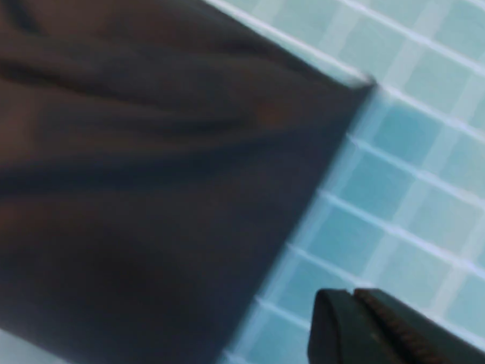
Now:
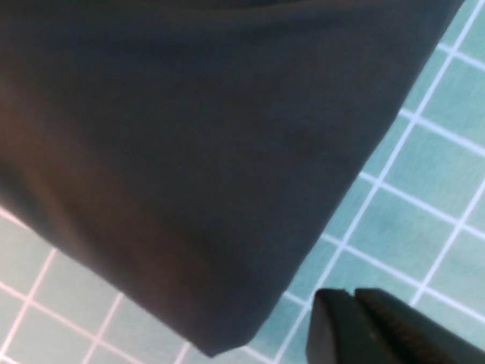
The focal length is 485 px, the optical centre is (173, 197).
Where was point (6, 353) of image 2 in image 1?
out of view
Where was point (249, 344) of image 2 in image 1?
out of view
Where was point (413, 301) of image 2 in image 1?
hidden
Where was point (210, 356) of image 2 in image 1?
out of view
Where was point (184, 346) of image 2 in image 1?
out of view
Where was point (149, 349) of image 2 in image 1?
out of view
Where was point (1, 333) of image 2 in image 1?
out of view
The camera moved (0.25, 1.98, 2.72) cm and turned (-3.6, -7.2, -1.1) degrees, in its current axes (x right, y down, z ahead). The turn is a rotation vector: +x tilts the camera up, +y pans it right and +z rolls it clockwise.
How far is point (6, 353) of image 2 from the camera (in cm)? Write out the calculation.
Match in image 1: out of view, so can't triangulate
Depth by eye ≈ 28.8 cm
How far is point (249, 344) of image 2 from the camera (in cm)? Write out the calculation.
Match in image 1: out of view, so can't triangulate
Depth by eye ≈ 26.8 cm
